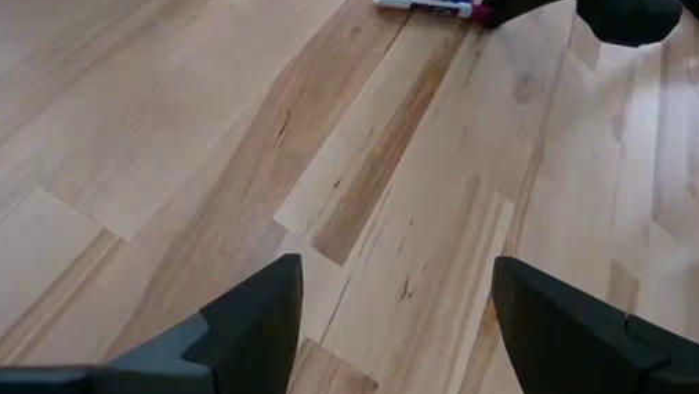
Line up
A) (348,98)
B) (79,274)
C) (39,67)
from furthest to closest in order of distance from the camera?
(348,98) > (39,67) > (79,274)

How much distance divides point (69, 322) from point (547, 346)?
17.4 centimetres

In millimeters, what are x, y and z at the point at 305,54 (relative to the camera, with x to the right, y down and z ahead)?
(-27, -88, 280)

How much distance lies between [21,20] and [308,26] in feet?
0.495

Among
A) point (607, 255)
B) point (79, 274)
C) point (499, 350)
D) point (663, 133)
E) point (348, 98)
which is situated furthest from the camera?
point (663, 133)

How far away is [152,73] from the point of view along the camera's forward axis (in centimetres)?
23.1

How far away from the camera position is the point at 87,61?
21.9 centimetres

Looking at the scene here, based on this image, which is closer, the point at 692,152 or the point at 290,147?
the point at 290,147

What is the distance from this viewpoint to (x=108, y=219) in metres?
0.196

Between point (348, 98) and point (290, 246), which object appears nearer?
point (290, 246)

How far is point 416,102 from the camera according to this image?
30.6 cm

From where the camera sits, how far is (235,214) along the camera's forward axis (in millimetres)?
221

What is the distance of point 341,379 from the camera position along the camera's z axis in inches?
8.32

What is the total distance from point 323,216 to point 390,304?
0.059 metres

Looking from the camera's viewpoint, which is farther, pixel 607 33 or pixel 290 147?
pixel 607 33

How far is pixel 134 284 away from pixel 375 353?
0.116m

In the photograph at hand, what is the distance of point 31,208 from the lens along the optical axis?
0.185 metres

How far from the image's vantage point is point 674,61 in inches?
21.00

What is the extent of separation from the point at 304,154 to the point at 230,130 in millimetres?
42

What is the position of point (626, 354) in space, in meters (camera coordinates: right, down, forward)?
(0.039, 0.022, 0.061)

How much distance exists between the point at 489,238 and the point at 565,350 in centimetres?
21.8

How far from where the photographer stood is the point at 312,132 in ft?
0.851

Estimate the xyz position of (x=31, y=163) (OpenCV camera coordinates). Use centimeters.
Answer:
(-13.4, -1.4, 19.2)
